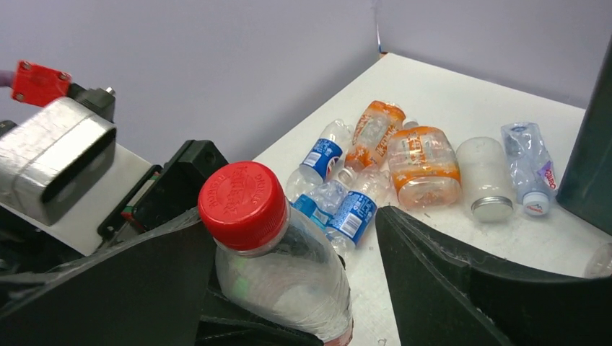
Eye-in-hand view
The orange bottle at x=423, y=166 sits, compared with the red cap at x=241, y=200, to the right in the photo.
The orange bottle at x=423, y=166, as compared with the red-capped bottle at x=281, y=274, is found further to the right in the image.
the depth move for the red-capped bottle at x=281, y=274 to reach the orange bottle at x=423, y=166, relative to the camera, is farther
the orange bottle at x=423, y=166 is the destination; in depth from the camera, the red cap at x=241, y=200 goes farther
